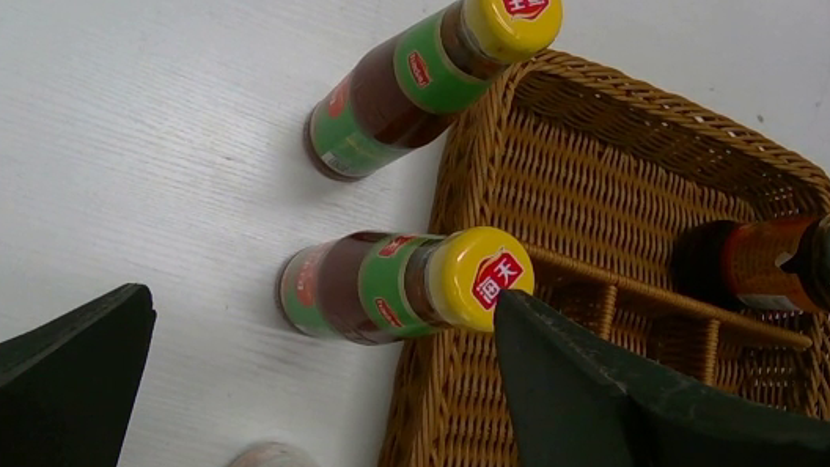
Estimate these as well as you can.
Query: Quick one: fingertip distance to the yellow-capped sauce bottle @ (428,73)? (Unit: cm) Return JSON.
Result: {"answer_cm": 13.0}
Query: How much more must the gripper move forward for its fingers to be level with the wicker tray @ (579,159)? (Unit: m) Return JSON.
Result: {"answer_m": 0.233}
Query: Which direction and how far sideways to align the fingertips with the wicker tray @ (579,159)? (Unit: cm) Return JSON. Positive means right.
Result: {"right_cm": 17.0}
